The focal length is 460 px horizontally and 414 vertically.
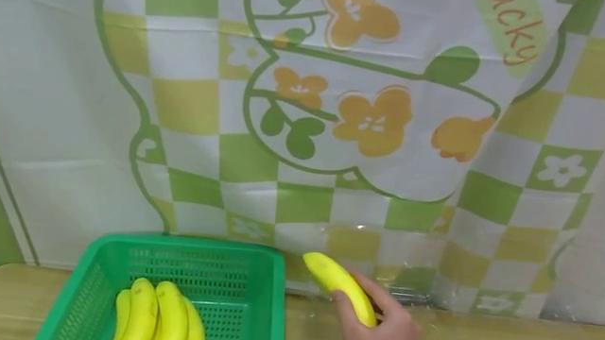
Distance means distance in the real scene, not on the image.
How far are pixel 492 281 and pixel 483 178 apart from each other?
19.1cm

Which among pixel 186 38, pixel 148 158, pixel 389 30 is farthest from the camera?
pixel 148 158

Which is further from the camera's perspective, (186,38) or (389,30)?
(186,38)

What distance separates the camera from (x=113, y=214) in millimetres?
794

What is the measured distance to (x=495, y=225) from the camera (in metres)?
0.646

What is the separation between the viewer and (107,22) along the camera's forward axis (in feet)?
1.490

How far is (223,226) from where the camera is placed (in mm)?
654

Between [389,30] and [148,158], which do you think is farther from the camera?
[148,158]

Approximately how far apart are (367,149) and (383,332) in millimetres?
220

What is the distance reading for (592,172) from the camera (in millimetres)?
568

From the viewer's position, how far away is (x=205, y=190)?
604 mm

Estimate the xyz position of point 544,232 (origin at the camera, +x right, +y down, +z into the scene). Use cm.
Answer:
(32.9, 9.5, 63.2)

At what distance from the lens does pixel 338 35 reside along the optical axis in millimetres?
458

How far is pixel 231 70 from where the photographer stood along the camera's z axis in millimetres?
506

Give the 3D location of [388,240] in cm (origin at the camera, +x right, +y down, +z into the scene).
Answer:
(11.6, 10.7, 63.0)

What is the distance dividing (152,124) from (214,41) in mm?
133

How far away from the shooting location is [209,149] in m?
0.553

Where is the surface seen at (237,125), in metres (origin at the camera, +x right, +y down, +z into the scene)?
(-0.076, -0.058, 0.540)

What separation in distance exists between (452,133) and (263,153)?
0.223 m

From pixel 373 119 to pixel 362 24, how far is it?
0.380ft

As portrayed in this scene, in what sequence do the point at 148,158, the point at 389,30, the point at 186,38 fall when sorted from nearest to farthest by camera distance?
the point at 389,30 → the point at 186,38 → the point at 148,158

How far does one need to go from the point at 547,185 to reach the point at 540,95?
132 millimetres
